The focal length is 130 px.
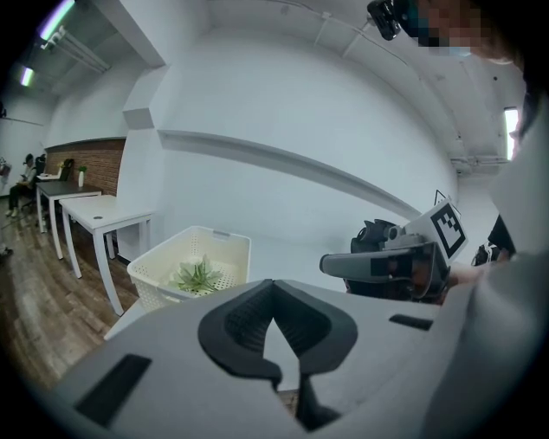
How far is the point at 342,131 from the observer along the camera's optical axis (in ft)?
3.41

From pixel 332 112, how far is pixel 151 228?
7.107 ft

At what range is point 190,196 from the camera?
109.5 centimetres

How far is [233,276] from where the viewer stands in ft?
1.51

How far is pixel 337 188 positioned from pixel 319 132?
57.8 centimetres

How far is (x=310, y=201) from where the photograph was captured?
125.2 cm

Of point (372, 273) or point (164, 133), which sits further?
point (164, 133)

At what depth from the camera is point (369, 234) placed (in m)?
0.87

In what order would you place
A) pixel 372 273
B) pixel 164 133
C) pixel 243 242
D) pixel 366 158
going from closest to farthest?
pixel 372 273 < pixel 243 242 < pixel 164 133 < pixel 366 158

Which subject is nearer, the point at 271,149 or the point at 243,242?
the point at 243,242

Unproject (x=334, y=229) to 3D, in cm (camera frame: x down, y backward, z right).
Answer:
(10.4, -133.9, 65.0)

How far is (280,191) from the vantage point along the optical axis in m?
1.20

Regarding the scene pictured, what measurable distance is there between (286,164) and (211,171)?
69.0cm

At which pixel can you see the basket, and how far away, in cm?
[191,259], 47.0 cm

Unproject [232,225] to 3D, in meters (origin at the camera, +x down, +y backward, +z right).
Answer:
(0.057, -1.191, -0.393)

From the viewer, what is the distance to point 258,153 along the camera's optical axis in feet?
3.65

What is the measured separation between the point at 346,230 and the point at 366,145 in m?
0.96

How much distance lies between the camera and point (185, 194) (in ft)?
3.56

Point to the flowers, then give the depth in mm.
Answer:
(197, 276), 303 mm
